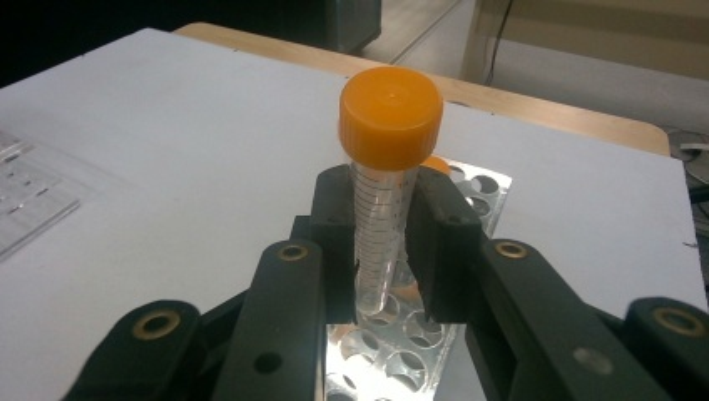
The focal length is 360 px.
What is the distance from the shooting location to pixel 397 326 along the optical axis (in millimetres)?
178

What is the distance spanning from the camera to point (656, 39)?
115.6 cm

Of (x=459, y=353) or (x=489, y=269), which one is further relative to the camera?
(x=459, y=353)

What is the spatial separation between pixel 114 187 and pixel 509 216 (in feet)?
1.235

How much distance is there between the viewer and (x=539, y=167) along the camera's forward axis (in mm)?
371

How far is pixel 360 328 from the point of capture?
17.8 centimetres

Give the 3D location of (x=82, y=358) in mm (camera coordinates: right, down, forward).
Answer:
(-180, 105, 240)

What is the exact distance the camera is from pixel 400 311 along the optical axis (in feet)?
0.603

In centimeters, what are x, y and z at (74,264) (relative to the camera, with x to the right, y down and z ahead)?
(-22.6, 5.2, 29.2)

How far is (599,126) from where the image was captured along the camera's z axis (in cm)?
45.4

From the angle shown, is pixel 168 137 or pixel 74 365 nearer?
pixel 74 365

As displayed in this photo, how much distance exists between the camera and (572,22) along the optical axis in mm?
1249

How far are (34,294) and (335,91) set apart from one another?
14.55 inches

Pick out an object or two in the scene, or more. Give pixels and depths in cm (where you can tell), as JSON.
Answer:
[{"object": "orange cap", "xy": [388, 117]}, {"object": "metal tube rack", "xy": [402, 355], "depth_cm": 16.9}]

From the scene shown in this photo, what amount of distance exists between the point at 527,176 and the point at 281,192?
243 millimetres

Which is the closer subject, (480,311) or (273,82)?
(480,311)

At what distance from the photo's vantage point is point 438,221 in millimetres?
77

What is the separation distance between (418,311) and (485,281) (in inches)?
4.71
